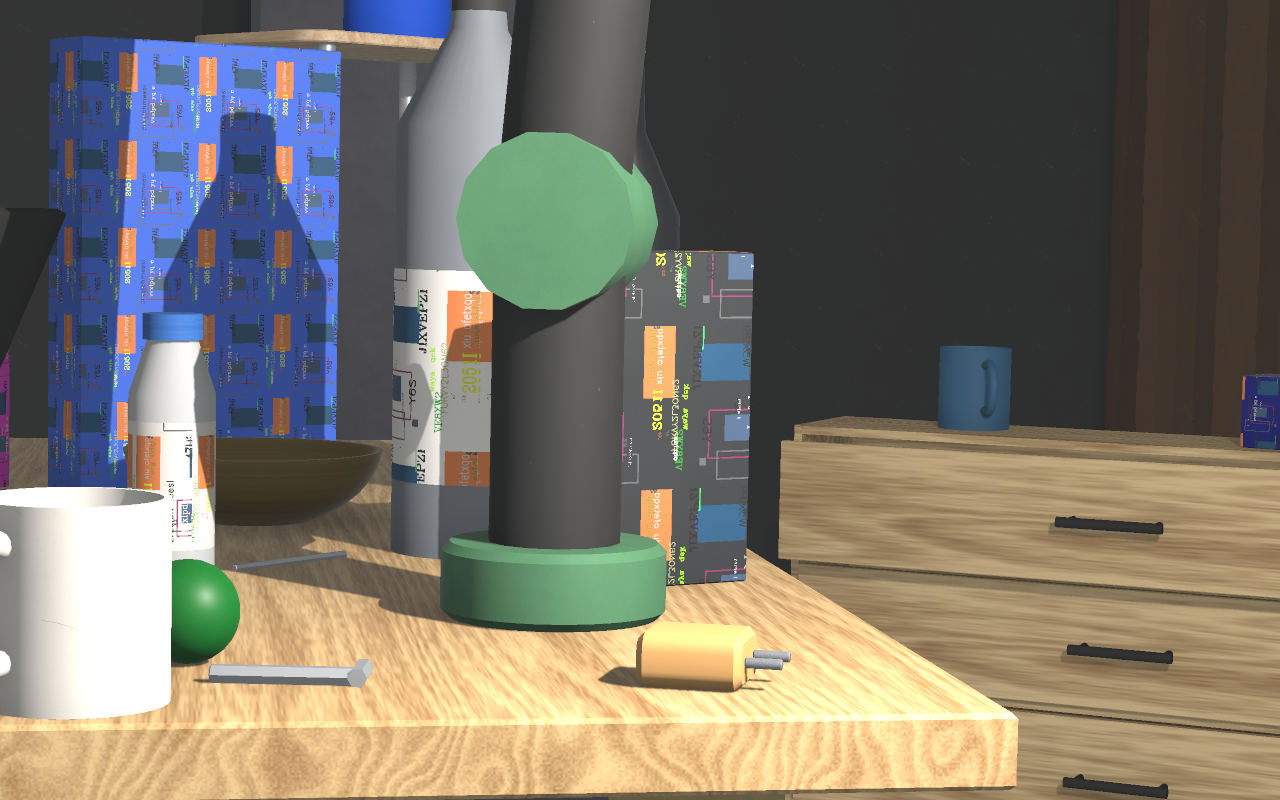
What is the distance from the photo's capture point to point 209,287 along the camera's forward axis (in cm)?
165.4

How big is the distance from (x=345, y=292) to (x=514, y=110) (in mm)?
2821

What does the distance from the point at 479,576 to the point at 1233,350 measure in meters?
3.789

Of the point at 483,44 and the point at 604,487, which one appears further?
the point at 483,44

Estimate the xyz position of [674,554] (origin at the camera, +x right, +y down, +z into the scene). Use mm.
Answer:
(17, 78, 1327)

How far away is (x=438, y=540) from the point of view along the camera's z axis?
1411 millimetres

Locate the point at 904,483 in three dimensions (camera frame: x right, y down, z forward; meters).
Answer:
(0.282, 0.089, 2.801)

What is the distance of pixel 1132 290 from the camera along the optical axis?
5115 millimetres

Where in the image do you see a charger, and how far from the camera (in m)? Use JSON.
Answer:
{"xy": [702, 656], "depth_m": 1.033}

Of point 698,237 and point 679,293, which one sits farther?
point 698,237

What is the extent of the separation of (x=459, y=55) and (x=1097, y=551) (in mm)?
1465

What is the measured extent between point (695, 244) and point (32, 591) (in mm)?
3966

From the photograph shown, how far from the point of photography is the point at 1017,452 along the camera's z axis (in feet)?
9.812

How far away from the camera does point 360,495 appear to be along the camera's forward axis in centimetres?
171.5

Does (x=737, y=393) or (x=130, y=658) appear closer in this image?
(x=130, y=658)

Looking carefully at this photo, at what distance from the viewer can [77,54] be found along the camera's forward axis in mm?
1601

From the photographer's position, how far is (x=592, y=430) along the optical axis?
1.192m

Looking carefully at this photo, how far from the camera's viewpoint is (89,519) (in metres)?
0.951

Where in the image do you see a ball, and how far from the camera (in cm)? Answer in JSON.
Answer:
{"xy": [201, 611], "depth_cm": 105.5}
